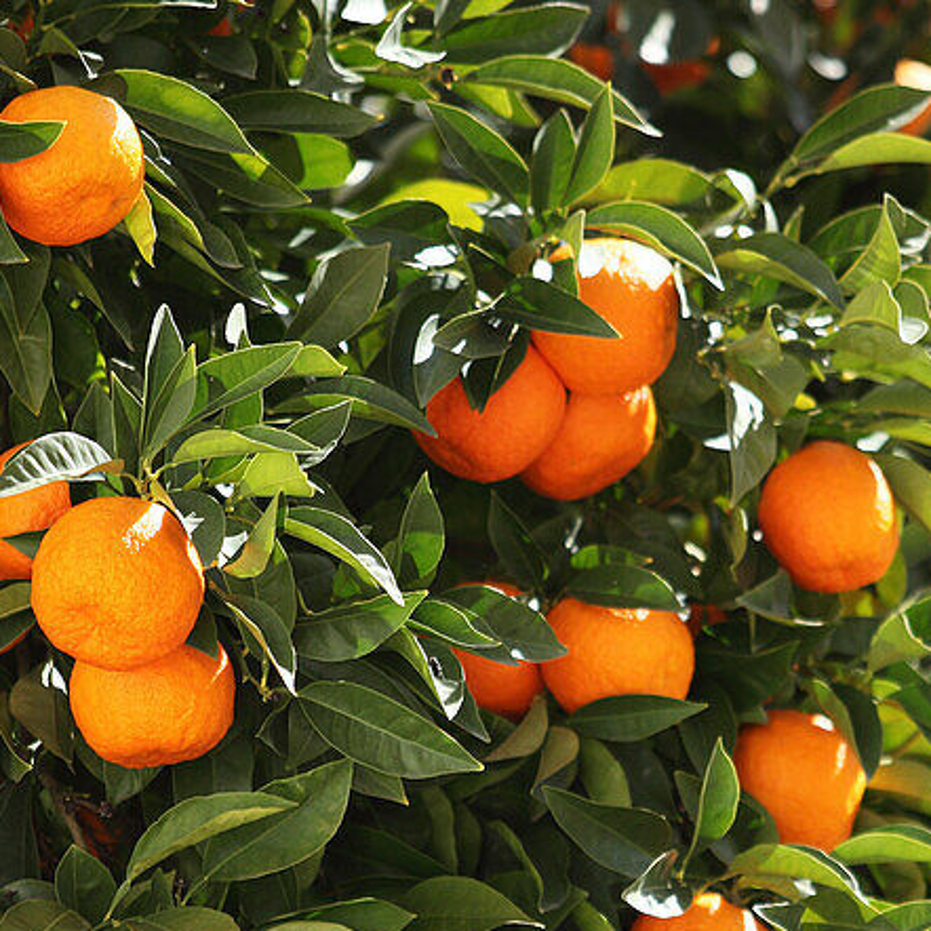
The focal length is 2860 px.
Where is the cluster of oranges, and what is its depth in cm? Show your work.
Position in the image: (571, 386)
Endpoints: (485, 481), (675, 270)
Span in pixels = sqrt((675 - 485)**2 + (481 - 270)**2) = 284 px
Real span ~ 10.9 cm
Distance = focal length * real span / span in pixels = 2860 * 10.9 / 284 = 109.8 cm
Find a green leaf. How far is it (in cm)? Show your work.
Position in the image: (380, 731)
Endpoints: (300, 696), (481, 769)
Span in pixels = sqrt((481 - 300)**2 + (769 - 696)**2) = 195 px
Real span ~ 6.9 cm
Distance = focal length * real span / span in pixels = 2860 * 6.9 / 195 = 101.2 cm
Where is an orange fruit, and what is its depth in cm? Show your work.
Position in the image: (116, 582)
Endpoints: (85, 664), (152, 502)
Span in pixels = sqrt((152 - 85)**2 + (664 - 502)**2) = 175 px
Real span ~ 6.0 cm
Distance = focal length * real span / span in pixels = 2860 * 6.0 / 175 = 98.1 cm
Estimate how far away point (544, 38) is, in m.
1.133
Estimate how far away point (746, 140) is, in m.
1.317
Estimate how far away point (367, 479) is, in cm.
114.7
